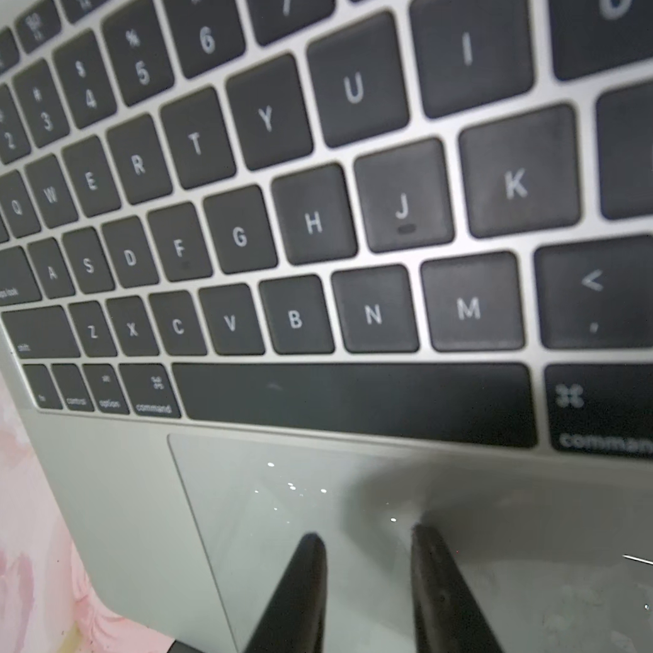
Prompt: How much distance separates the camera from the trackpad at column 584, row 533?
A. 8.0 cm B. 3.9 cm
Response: A

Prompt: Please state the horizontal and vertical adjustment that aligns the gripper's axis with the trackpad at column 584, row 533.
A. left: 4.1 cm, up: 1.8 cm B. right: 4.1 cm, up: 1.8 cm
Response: B

